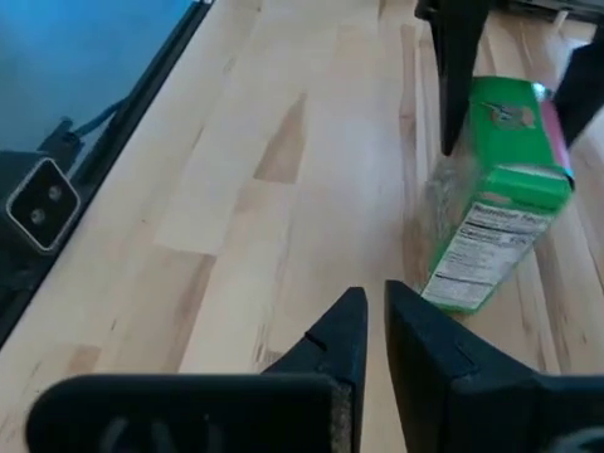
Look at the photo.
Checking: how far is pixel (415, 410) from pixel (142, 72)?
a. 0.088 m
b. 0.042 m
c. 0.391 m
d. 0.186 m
c
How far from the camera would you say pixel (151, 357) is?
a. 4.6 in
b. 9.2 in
b
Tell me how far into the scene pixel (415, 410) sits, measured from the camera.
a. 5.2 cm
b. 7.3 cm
b
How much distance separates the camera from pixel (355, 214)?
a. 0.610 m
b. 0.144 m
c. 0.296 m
c
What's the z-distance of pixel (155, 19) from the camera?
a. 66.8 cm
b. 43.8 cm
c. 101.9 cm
b
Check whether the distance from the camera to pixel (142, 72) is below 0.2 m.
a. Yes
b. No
b
